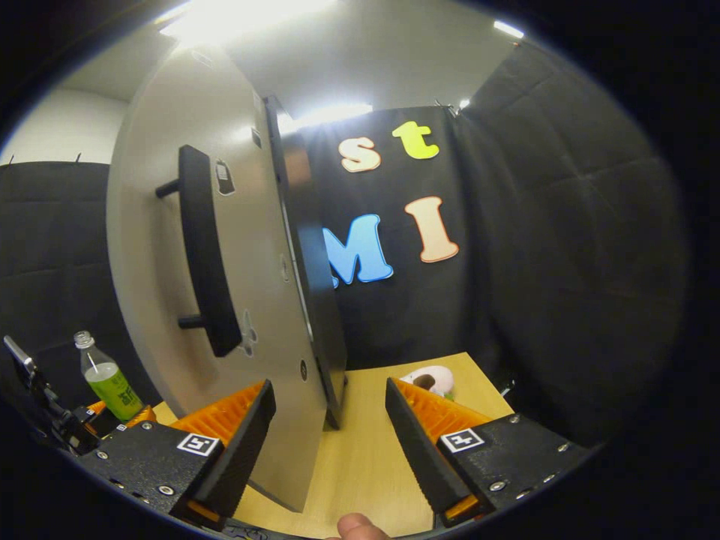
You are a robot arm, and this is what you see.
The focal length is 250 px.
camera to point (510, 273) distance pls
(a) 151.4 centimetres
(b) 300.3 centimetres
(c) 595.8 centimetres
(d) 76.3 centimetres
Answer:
d
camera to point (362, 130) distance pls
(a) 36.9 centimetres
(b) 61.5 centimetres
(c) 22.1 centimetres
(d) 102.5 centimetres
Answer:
d
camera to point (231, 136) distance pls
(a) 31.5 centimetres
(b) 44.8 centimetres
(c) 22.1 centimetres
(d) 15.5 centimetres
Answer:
c
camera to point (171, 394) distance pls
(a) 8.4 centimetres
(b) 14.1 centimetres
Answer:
a
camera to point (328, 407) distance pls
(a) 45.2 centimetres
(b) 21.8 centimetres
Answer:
a
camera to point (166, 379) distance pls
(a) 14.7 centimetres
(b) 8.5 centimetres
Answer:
b
